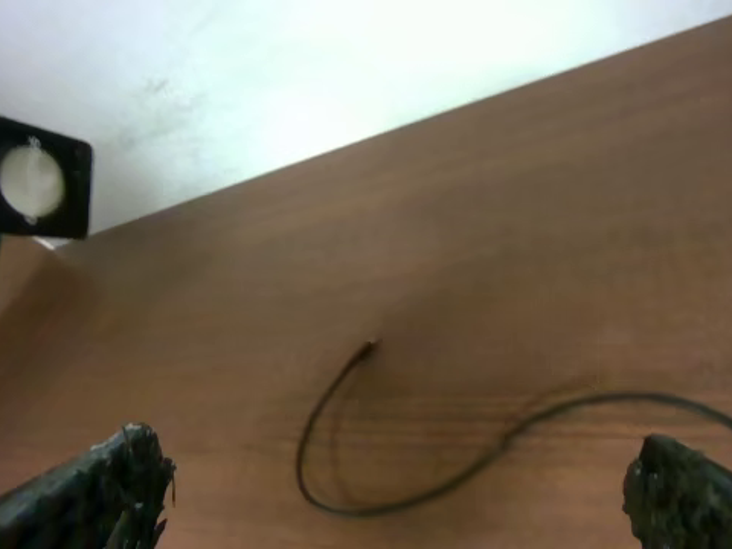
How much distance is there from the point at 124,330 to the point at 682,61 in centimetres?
71.3

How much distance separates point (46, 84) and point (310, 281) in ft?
1.691

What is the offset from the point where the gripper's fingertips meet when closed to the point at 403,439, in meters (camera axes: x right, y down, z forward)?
(0.020, 0.083, 0.255)

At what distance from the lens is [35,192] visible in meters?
0.327

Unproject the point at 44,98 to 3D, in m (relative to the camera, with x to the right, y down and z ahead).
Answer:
(-0.463, -0.255, 0.746)

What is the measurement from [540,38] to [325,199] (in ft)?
1.004

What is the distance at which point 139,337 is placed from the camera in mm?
635

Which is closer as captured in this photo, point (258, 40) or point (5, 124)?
point (5, 124)

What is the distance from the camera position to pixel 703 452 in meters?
0.249

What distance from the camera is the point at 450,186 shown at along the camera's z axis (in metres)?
0.512

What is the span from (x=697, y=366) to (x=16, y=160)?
42.8cm

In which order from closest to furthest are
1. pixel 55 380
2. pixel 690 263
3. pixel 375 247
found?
pixel 690 263, pixel 375 247, pixel 55 380

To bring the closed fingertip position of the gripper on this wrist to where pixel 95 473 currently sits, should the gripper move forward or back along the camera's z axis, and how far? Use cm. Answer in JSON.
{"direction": "back", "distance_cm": 1.7}

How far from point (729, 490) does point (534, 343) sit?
287mm

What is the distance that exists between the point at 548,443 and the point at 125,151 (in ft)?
2.472

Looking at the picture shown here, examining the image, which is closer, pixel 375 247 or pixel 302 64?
pixel 375 247

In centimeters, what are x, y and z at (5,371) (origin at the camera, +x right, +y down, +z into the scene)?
(-53.3, 14.4, 77.0)

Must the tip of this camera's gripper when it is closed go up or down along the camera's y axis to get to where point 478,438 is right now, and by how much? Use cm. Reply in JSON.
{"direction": "down", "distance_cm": 7.4}

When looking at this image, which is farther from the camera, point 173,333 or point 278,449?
point 173,333

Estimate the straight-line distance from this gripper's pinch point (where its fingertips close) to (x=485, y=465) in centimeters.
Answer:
24.0

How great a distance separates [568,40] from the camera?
1.688 ft

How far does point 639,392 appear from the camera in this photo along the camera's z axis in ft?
0.936

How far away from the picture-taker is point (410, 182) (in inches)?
21.75

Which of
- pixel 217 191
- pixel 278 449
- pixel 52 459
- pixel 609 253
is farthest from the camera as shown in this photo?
pixel 217 191

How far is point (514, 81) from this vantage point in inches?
22.13

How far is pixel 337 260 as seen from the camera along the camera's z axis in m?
0.529

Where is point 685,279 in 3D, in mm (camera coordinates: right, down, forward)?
(214, 4, 314)
